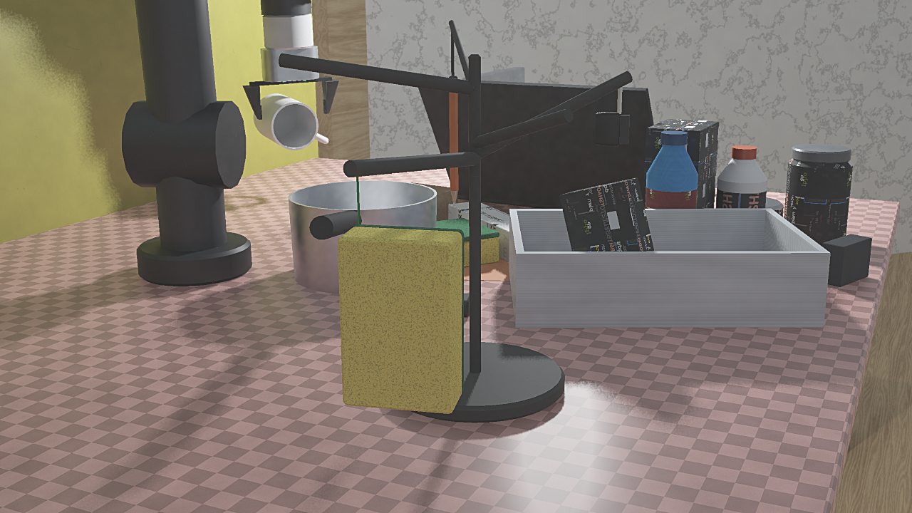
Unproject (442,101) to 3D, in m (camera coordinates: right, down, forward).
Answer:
(-0.020, -0.225, 1.448)

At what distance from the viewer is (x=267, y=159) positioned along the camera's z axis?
1838 millimetres

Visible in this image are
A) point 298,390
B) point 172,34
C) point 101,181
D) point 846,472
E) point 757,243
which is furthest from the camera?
point 846,472

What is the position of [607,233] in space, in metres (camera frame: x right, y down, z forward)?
(0.155, -0.024, 1.020)

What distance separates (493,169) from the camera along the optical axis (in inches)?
58.98

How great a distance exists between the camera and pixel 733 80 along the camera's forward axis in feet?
14.151

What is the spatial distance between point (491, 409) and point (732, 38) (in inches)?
150.71

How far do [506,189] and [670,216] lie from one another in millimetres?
412

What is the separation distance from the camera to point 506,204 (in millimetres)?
1537

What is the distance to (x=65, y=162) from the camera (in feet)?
4.620

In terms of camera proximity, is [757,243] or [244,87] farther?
[244,87]

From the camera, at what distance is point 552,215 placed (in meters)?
1.146

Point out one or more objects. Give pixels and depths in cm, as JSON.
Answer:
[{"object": "mug", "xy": [288, 122], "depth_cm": 160.3}]

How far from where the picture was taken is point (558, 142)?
55.10 inches

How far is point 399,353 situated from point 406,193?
1.945ft

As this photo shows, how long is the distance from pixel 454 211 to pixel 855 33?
3723mm

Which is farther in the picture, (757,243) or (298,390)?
(757,243)

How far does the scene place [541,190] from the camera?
1483 mm
